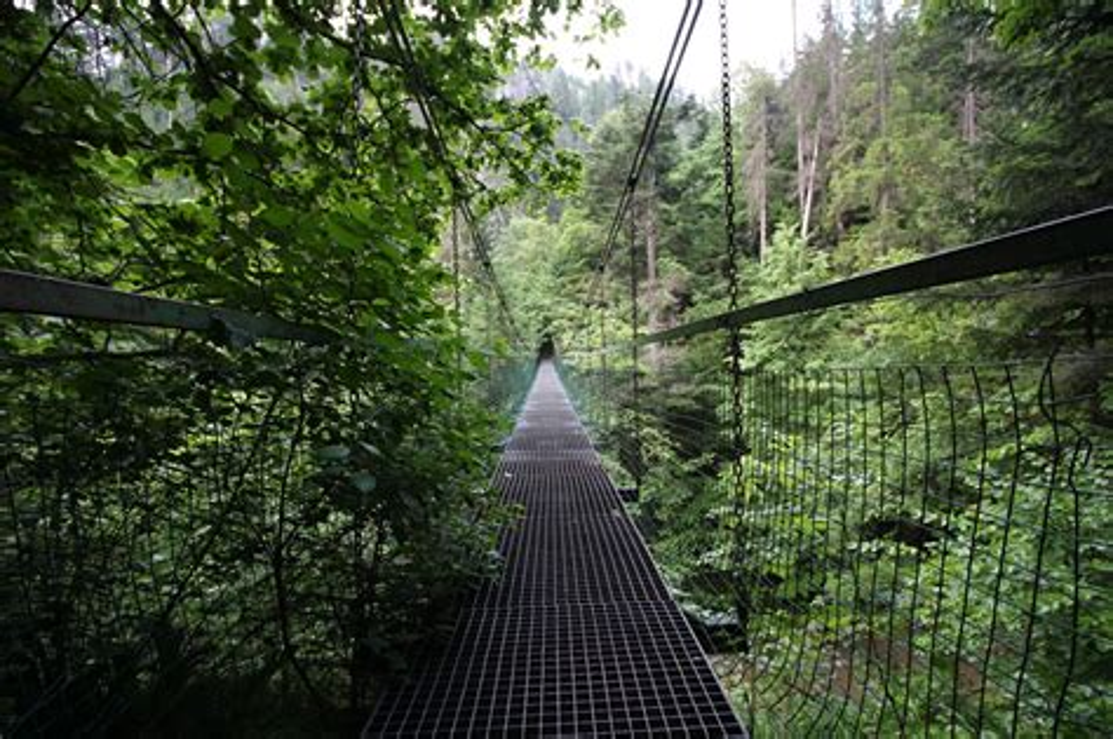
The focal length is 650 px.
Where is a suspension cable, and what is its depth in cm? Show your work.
Pixel: (635, 348)
Edges: (632, 212), (637, 489)
Span in pixels = √((637 − 632)² + (489 − 212)²) = 277 px
Physical span ≈ 205.0 cm
Depth = focal length × physical span ÷ span in pixels = 650 × 205.0 ÷ 277 = 481.0 cm
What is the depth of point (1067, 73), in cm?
535.3
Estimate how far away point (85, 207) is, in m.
2.674
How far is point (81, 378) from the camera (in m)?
1.962
